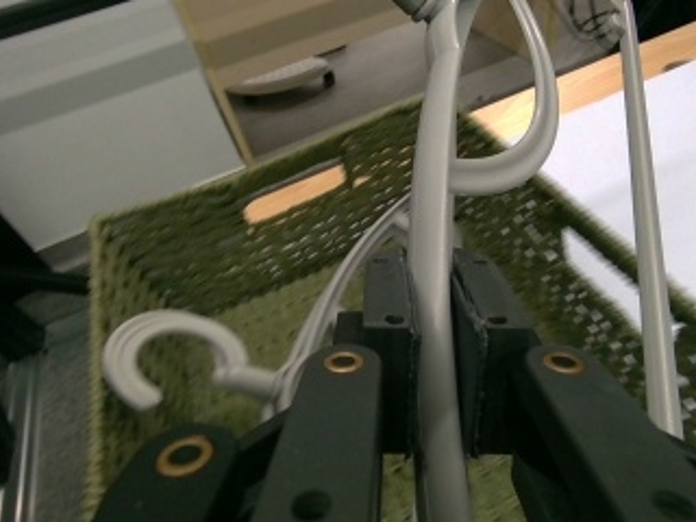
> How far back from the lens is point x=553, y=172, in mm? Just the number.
433
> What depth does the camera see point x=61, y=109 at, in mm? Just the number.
1210
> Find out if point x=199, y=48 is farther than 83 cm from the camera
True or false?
true
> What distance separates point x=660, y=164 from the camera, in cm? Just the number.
41.1
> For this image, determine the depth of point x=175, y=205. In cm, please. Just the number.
32.8
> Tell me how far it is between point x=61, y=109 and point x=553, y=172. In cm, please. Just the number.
122.4
